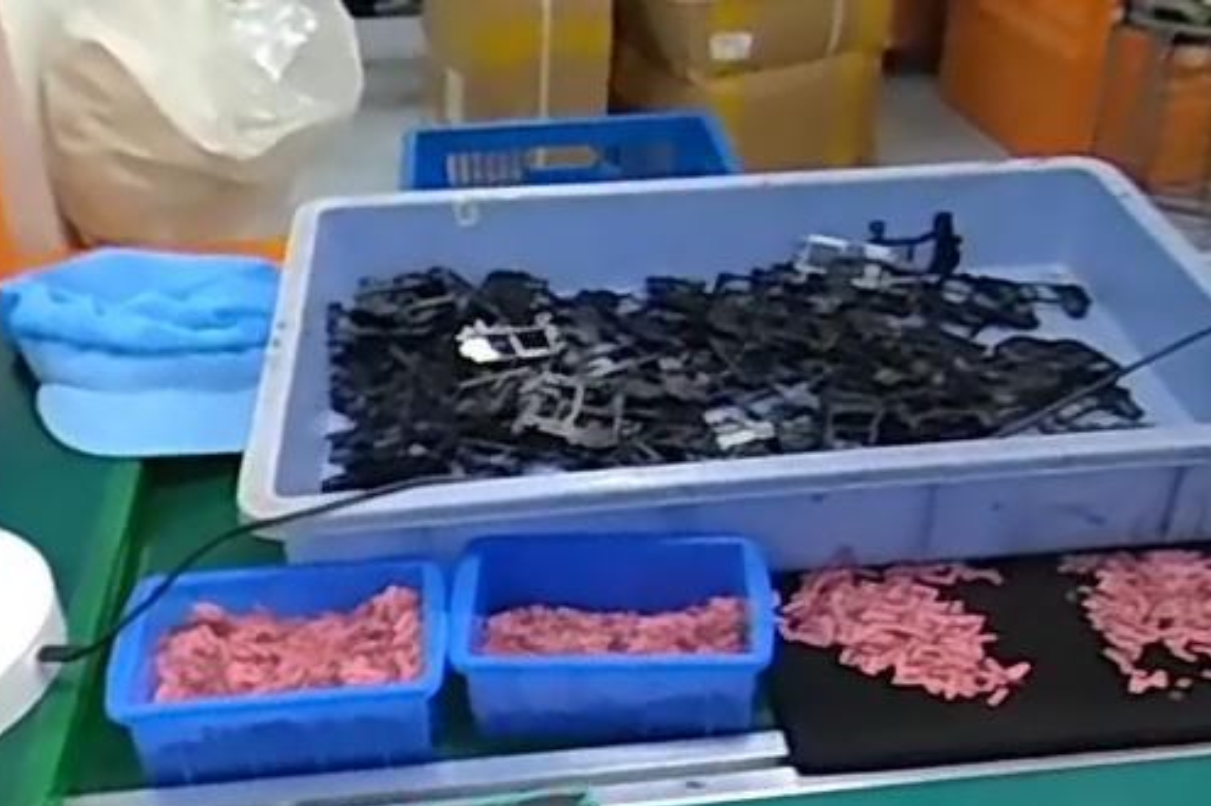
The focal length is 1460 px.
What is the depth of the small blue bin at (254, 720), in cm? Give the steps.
Endpoints: (104, 684), (446, 658)
Physical size ≈ 16.3 cm
Size in the image = √((446 − 104)² + (684 − 658)²) = 343 px
Distance = focal length × physical size / size in the image = 1460 × 16.3 / 343 = 69.4 cm
